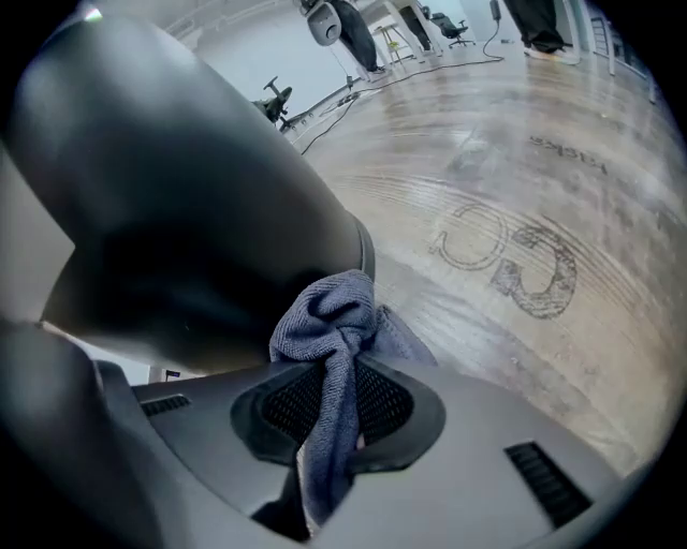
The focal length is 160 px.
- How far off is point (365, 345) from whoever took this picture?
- It's roughly 4.0 in from the lens.
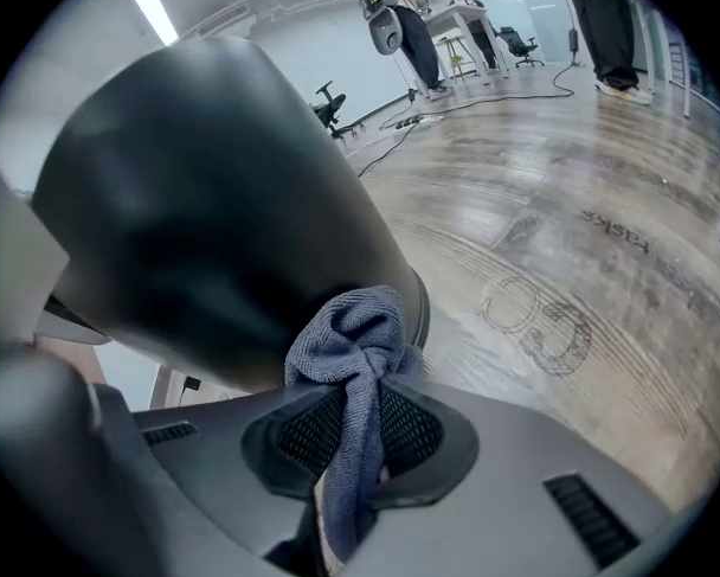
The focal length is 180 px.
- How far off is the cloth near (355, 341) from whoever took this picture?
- It's roughly 3.9 in from the lens.
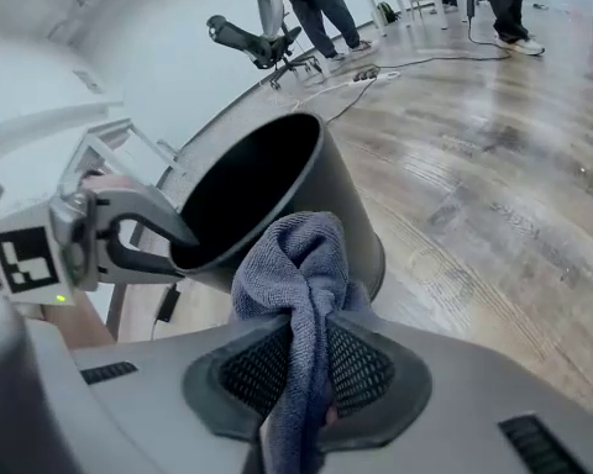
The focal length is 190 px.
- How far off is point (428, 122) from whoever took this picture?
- It's roughly 15.7 in from the lens.
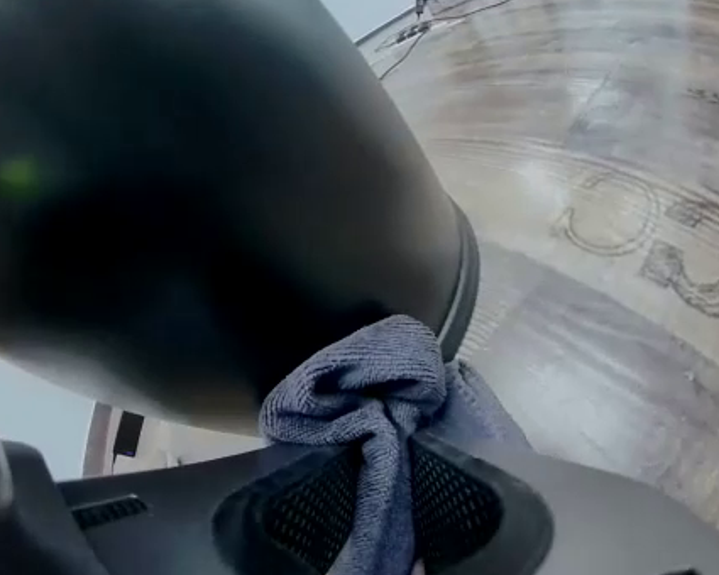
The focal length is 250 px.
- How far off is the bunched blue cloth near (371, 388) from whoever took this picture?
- It's roughly 3.8 in from the lens.
